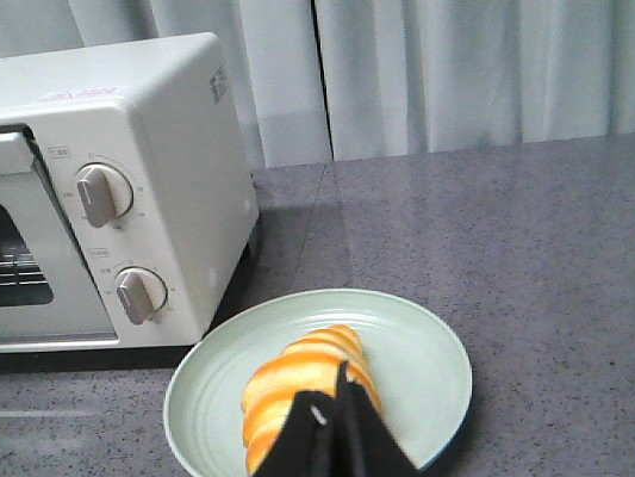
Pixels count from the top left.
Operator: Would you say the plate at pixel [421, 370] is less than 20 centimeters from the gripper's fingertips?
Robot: No
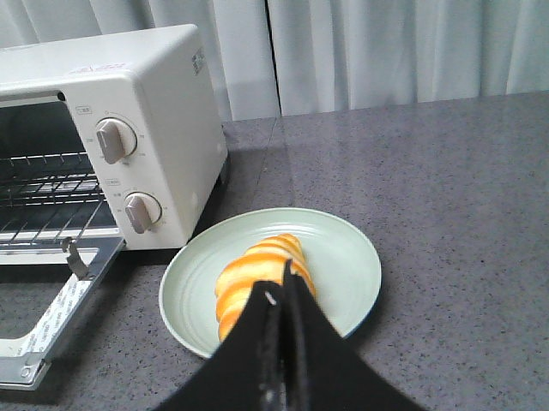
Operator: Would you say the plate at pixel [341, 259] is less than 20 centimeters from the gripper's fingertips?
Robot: No
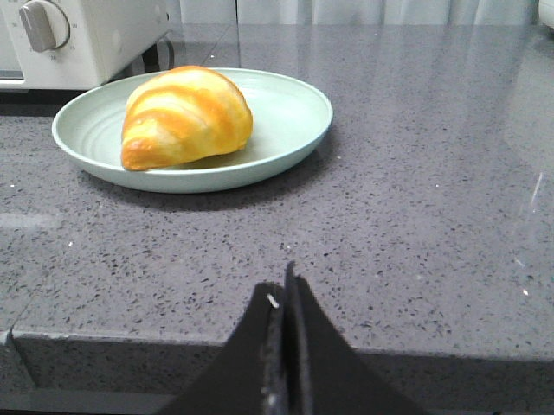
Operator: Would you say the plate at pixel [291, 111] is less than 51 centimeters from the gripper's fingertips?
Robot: Yes
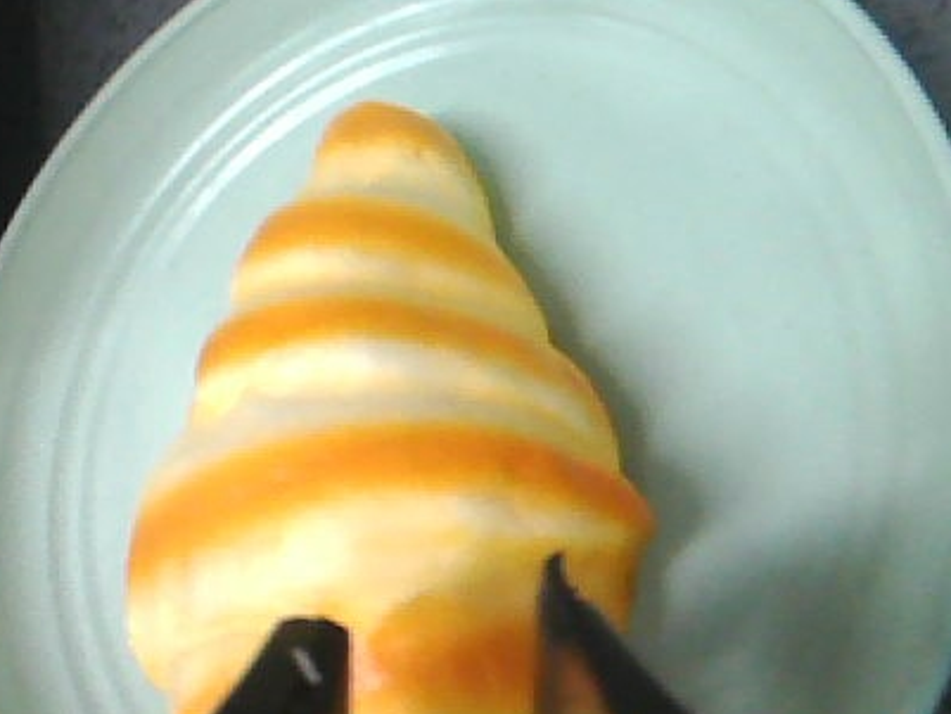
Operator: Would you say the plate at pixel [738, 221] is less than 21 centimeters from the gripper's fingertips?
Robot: Yes
